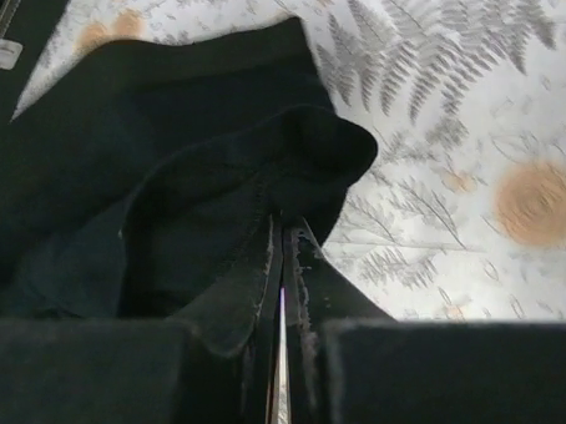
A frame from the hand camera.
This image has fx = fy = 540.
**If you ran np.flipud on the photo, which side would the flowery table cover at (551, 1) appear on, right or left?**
right

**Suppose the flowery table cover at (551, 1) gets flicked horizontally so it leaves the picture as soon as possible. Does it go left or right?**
right

